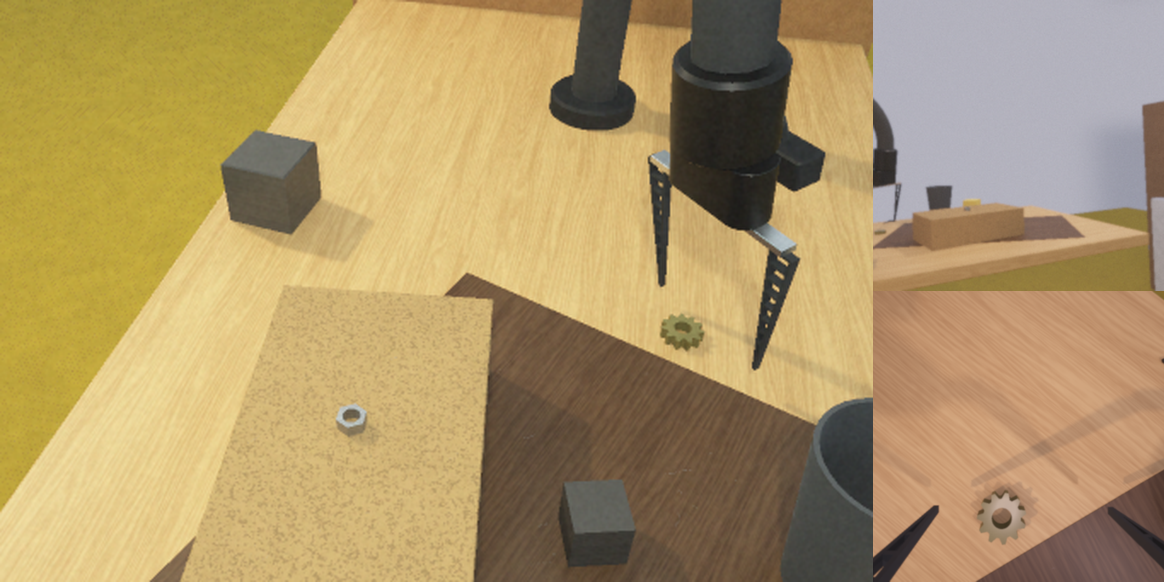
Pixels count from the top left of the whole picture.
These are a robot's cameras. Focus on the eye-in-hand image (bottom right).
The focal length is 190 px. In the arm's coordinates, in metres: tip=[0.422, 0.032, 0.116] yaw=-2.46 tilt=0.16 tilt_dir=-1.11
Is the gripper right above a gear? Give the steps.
Gear: pixel (1005, 526)
Spot straight below the gripper: (1020, 500)
Gap right in the picture ≈ -0.009 m
Gap up in the picture ≈ -0.014 m
Picture right, in the arm's axes = (cos(yaw), sin(yaw)) = (cos(-2.46), sin(-2.46)) = (-0.777, -0.630)
Picture up, in the arm's axes = (-sin(yaw), cos(yaw)) = (0.630, -0.777)
Move = gap right × picture right + gap up × picture up = -0.009 × (-0.777, -0.630) + (-0.014) × (0.630, -0.777) = (-0.002, 0.017) m
New position = tip + move = (0.422, 0.032) + (-0.002, 0.017) = (0.420, 0.049) m
Length of the move = √((-0.002)² + 0.017²) = 0.017 m
Lined up (within 0.02 m)? 0.017 < 0.02, so yes
